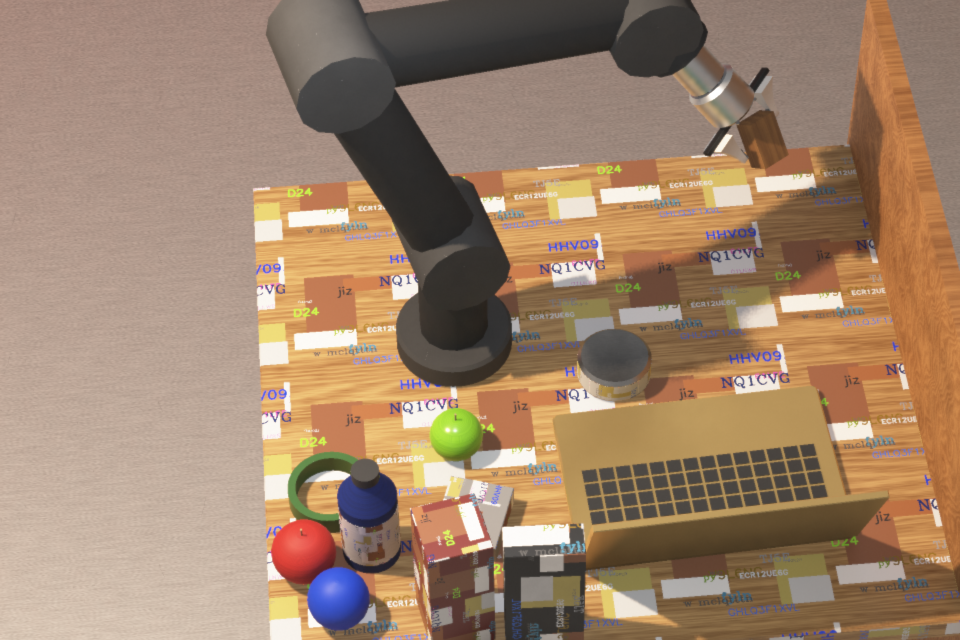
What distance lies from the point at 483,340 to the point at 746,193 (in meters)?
0.411

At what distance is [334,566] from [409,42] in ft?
1.951

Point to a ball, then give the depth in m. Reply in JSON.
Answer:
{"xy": [338, 599], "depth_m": 2.658}

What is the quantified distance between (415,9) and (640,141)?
59.59 inches

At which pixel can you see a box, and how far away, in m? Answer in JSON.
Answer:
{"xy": [544, 582], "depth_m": 2.591}

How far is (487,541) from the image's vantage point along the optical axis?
8.412 feet

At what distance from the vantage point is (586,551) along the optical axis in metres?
2.651

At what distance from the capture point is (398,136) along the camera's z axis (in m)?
2.605

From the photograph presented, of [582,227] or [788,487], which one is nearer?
[788,487]

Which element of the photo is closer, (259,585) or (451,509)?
(451,509)

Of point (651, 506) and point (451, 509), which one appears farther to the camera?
point (651, 506)

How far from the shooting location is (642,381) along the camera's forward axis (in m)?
2.882

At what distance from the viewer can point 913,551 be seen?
9.045 ft

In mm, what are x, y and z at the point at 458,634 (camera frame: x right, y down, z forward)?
(-23, 332, 2666)

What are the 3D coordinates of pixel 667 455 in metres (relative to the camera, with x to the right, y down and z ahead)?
(0.210, 0.152, 2.830)

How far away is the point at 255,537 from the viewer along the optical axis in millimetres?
3577

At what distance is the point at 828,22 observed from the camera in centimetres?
421.4

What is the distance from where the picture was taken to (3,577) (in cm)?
354.1

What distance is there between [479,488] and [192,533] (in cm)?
90.1
